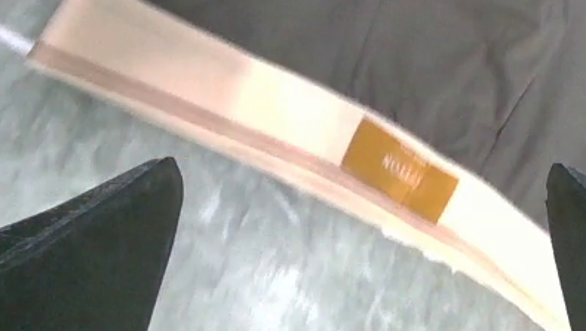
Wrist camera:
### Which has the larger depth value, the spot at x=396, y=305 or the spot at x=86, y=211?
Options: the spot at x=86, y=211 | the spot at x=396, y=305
the spot at x=396, y=305

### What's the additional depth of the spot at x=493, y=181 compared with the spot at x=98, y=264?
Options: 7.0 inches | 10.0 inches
7.0 inches

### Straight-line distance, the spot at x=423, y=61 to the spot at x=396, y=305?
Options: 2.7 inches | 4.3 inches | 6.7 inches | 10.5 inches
4.3 inches

